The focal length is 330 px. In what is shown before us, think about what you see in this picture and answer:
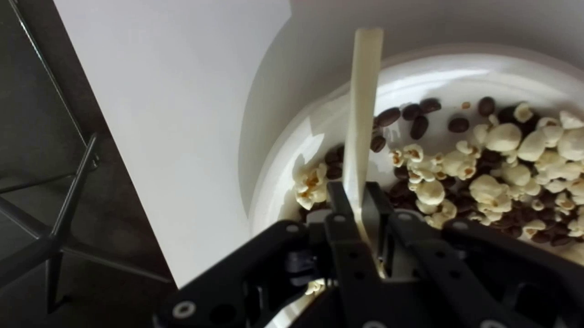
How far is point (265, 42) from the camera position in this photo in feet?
0.636

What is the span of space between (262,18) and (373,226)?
130mm

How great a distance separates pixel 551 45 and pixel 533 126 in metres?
0.043

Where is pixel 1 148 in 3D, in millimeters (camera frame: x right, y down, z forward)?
(-982, -60, 1123)

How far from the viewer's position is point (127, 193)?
46.07 inches

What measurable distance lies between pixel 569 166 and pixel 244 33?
0.184 m

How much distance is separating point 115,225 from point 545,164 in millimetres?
1327

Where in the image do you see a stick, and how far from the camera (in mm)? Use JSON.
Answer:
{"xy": [362, 110], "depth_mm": 151}

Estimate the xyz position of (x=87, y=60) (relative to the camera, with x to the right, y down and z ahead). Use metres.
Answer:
(-0.133, -0.068, 0.215)

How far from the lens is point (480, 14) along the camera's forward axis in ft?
0.566

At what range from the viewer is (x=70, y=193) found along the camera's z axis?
3.244 feet

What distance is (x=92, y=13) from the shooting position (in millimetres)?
207

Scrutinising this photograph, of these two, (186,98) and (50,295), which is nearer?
(186,98)

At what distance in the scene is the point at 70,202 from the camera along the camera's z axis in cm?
98.0

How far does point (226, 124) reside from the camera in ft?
0.691

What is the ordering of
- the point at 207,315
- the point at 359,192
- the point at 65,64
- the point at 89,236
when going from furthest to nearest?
the point at 89,236 → the point at 65,64 → the point at 359,192 → the point at 207,315

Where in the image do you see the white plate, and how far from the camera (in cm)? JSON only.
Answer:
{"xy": [438, 84], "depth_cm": 17.3}

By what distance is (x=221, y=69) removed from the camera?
202 millimetres

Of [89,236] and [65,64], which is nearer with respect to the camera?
[65,64]
